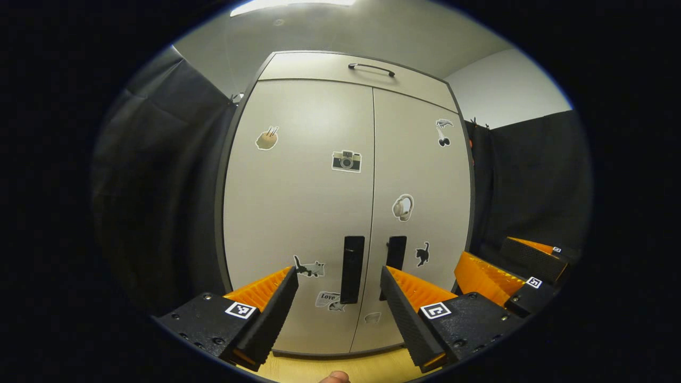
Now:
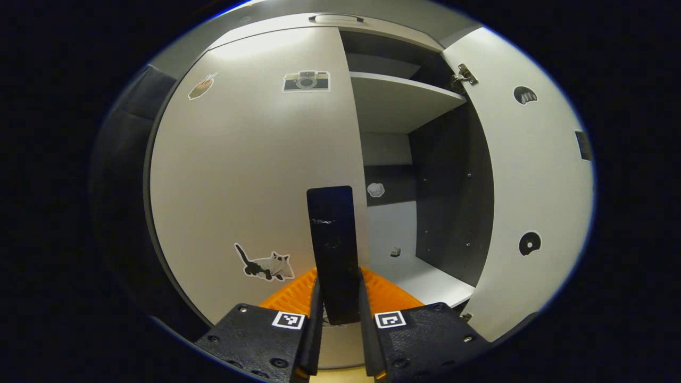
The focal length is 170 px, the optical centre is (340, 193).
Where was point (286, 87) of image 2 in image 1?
[334, 164]
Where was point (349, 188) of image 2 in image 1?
[363, 237]
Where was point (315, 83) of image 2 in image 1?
[351, 164]
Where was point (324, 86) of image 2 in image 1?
[357, 168]
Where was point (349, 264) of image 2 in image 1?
[358, 270]
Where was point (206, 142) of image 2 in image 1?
[278, 193]
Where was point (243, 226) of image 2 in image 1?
[301, 246]
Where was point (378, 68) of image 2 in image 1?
hidden
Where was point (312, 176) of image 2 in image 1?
[344, 225]
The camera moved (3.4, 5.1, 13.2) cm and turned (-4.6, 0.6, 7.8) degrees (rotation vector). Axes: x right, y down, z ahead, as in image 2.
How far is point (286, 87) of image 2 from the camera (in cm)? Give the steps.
Match in image 1: (334, 164)
Lens distortion: too large to triangulate
Depth ≈ 13.7 cm
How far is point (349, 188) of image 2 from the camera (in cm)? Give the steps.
Match in image 1: (363, 237)
Lens distortion: too large to triangulate
Depth ≈ 10.9 cm
